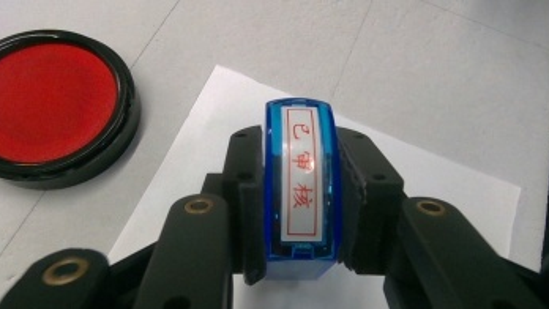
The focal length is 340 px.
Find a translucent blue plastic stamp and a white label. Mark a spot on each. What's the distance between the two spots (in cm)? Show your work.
Translucent blue plastic stamp: pixel (302, 177), depth: about 9.7 cm
White label: pixel (302, 208), depth: about 9.7 cm
Gap across the image: about 0.9 cm
Depth gap = 9.7 - 9.7 = 0.0 cm
Distance = sqrt(gap across the image^2 + depth gap^2) = sqrt(0.9^2 + 0.0^2) = 0.9 cm
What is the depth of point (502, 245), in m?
0.145
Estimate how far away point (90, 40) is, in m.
0.146
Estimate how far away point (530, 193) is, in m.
0.154
